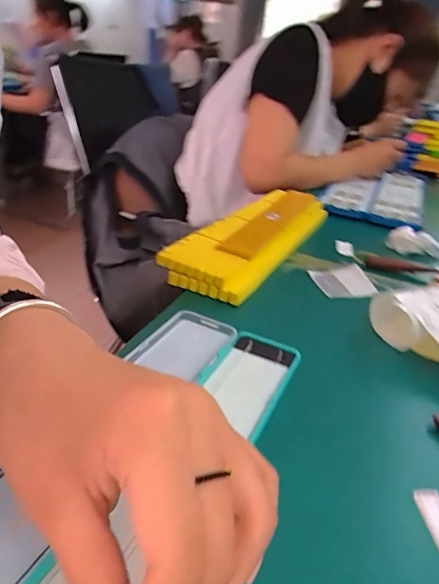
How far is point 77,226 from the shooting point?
97.07 inches

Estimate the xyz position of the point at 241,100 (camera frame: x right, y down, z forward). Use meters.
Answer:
(0.043, -0.377, 0.851)

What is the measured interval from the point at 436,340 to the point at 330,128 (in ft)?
2.86

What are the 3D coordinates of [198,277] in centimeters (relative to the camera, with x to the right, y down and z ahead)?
(-2.1, -1.5, 42.6)

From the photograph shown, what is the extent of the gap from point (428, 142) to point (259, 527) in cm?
141.9

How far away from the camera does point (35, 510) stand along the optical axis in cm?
15.2

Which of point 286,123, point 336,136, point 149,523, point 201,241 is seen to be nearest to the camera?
point 149,523

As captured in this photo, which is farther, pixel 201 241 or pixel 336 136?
pixel 336 136

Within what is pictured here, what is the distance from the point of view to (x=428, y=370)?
37.3cm

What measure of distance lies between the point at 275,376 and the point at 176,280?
0.15 metres

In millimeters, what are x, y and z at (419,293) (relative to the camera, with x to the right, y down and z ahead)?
(188, 1, 407)

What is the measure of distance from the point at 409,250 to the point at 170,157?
0.57m

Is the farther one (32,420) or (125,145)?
(125,145)

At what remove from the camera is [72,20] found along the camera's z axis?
2.20 m

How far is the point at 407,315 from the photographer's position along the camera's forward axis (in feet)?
1.21

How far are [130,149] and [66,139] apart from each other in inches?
62.08

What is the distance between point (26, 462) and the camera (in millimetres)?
158

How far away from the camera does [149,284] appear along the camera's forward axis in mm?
890

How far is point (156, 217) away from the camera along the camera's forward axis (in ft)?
2.99

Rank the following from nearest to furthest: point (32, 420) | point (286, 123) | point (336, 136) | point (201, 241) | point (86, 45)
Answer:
point (32, 420)
point (201, 241)
point (286, 123)
point (336, 136)
point (86, 45)

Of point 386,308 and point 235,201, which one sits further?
point 235,201

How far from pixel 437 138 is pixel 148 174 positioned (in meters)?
0.85

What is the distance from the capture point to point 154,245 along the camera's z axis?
0.87 metres
